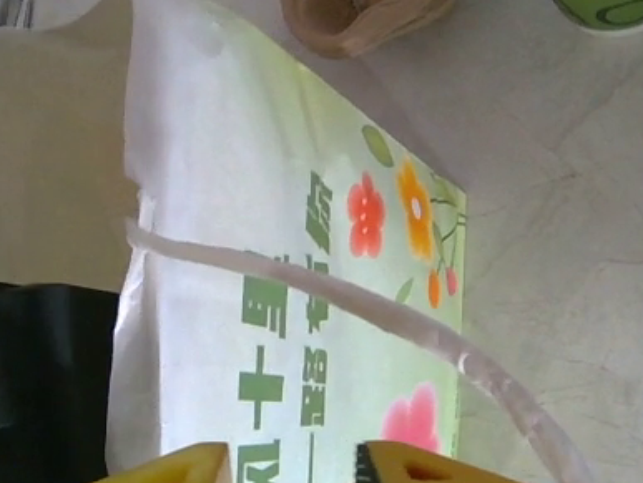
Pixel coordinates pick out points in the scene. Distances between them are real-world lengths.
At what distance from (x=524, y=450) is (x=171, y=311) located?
25.6 centimetres

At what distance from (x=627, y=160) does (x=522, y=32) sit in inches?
3.53

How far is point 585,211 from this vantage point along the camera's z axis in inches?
12.93

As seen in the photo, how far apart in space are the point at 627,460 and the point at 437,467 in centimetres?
26.6

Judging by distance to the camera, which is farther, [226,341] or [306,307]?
[306,307]

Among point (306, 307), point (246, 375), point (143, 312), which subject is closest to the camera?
point (143, 312)

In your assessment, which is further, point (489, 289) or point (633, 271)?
point (489, 289)

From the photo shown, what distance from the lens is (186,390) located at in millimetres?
127

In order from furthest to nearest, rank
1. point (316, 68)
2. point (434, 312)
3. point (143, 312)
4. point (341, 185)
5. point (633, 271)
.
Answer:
point (316, 68) > point (633, 271) > point (434, 312) > point (341, 185) > point (143, 312)

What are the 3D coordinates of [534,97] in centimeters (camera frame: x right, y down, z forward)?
(11.1, -7.6, 34.8)

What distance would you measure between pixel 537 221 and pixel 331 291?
0.197 meters

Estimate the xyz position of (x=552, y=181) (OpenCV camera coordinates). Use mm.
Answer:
(117, -30, 337)

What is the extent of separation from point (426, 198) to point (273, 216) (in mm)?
141

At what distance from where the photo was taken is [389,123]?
1.261 ft

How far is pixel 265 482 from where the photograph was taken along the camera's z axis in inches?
6.03

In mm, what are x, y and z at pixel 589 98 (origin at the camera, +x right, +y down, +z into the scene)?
(135, -72, 335)

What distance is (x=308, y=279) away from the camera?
0.162 metres

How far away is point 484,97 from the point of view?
360 millimetres

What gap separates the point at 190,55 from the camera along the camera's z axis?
0.453 feet

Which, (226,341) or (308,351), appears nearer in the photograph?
(226,341)

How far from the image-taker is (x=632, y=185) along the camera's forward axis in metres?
0.321

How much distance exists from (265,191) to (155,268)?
0.044 meters

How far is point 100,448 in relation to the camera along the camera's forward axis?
0.421 feet
